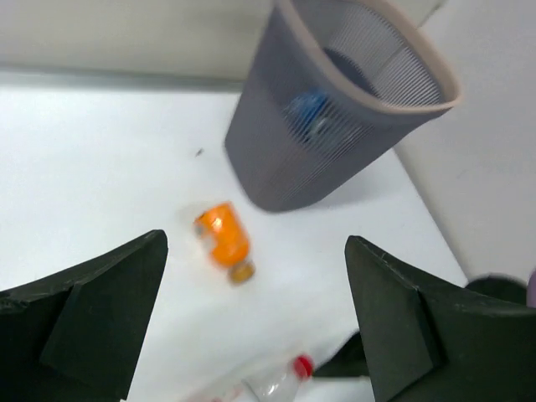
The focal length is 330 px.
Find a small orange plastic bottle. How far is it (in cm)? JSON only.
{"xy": [219, 226], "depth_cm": 47.4}
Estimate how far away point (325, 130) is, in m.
0.395
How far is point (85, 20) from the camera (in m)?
0.504
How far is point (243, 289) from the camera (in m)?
0.507
